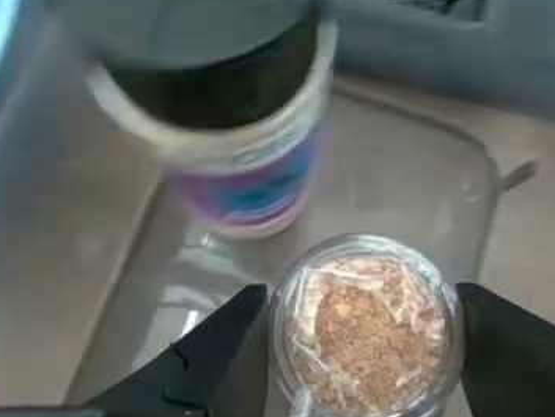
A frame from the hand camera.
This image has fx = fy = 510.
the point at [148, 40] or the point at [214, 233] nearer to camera point at [148, 40]
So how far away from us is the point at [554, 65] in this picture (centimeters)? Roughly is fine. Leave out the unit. 16
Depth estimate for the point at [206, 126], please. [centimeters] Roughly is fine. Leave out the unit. 9
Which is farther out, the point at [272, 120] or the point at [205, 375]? point at [272, 120]
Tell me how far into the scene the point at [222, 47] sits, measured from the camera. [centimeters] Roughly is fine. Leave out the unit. 8
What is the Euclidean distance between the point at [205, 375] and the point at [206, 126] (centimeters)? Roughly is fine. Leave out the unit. 5
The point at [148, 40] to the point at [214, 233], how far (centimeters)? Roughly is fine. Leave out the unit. 11
